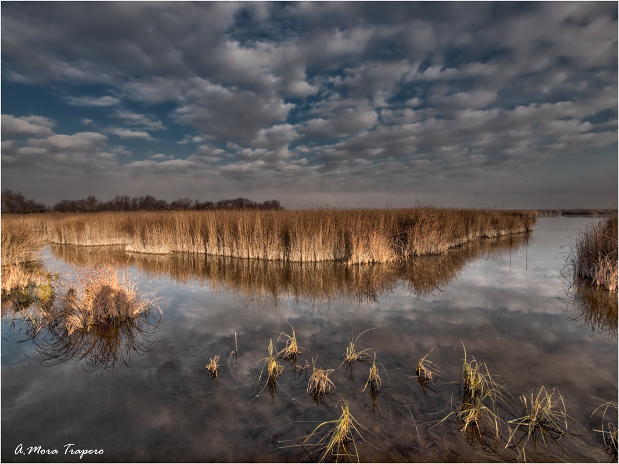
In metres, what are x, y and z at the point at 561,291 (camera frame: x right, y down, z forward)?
(5.29, 1.25, 6.68)

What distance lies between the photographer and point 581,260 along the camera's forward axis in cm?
778

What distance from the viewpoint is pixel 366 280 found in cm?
769

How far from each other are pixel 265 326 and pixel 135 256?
398 inches

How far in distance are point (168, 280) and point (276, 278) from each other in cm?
271

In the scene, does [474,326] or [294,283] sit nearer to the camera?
[474,326]

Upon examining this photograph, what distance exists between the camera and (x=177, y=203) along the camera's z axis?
3206 centimetres

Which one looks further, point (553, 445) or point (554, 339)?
point (554, 339)

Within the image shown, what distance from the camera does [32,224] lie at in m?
21.3

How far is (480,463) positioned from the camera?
2201 millimetres

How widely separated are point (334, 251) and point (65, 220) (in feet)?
55.3

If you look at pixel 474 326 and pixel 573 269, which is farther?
pixel 573 269

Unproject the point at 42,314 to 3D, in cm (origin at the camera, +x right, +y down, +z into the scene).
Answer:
(-409, 126, 486)

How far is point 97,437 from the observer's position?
2.52 m

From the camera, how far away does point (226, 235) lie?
39.7ft

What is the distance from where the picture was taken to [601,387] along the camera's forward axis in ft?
10.3

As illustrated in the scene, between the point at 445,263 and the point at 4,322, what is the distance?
10169mm

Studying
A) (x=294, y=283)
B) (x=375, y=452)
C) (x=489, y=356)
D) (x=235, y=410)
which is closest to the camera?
(x=375, y=452)

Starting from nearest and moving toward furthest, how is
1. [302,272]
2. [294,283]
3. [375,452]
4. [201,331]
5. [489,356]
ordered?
[375,452] < [489,356] < [201,331] < [294,283] < [302,272]

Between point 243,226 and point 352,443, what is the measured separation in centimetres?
1012

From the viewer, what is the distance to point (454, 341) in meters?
4.18

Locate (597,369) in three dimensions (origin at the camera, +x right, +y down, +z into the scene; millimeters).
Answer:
(3204, 1526, 3533)

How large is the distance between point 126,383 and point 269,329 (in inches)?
74.5
